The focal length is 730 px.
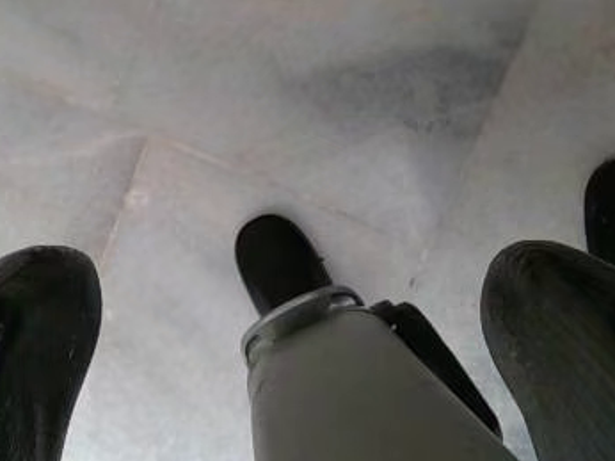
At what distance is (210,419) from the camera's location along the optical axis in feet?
2.172

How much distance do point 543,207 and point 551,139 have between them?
0.199 ft

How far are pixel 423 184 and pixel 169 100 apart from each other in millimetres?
242

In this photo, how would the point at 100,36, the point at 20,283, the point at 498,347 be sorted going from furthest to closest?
the point at 100,36
the point at 498,347
the point at 20,283

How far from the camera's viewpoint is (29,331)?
7.2 centimetres

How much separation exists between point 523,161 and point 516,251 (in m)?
0.589

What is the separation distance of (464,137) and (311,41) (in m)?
0.162

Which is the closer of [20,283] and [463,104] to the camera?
[20,283]

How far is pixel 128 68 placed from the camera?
64.4 cm

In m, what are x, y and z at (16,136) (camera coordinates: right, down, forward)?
(-0.268, -0.087, 0.644)

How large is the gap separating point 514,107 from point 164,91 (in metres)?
0.315

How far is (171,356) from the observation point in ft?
2.166

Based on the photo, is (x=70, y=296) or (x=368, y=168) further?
(x=368, y=168)

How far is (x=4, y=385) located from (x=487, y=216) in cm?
63.2

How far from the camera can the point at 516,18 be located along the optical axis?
2.161 ft

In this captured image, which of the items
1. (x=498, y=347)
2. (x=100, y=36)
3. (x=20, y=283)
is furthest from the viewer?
(x=100, y=36)

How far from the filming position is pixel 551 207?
66.8 cm

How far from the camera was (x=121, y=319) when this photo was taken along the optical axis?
2.157 ft

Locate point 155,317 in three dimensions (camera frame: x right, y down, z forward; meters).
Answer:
(-0.141, 0.081, 0.659)

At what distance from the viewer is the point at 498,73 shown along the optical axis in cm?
66.1

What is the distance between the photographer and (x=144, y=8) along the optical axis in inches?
25.23

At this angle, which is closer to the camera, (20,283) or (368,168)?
(20,283)

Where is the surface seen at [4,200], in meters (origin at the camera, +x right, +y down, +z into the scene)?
(-0.281, -0.028, 0.647)
